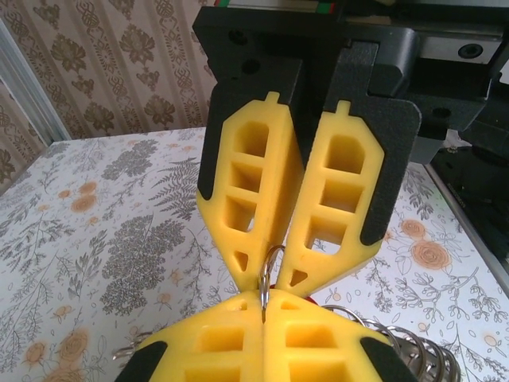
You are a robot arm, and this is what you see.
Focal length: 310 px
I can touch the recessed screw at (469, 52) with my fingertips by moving 6 cm to the right, 7 cm up and 3 cm forward.
